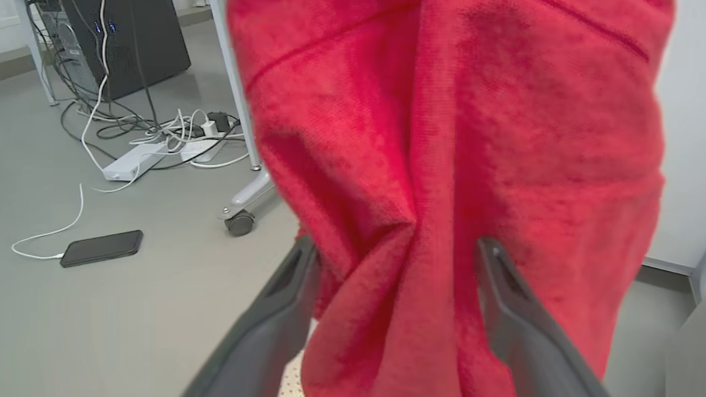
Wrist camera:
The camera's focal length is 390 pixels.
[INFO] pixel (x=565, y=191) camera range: 10 centimetres
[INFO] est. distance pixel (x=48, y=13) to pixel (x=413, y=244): 193 centimetres
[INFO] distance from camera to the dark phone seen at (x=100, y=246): 93 centimetres
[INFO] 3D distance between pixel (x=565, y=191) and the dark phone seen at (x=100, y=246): 105 centimetres
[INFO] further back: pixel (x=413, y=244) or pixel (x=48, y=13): pixel (x=48, y=13)
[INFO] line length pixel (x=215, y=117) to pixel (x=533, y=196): 138 centimetres
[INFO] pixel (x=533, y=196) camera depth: 10 centimetres
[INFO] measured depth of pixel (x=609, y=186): 10 centimetres
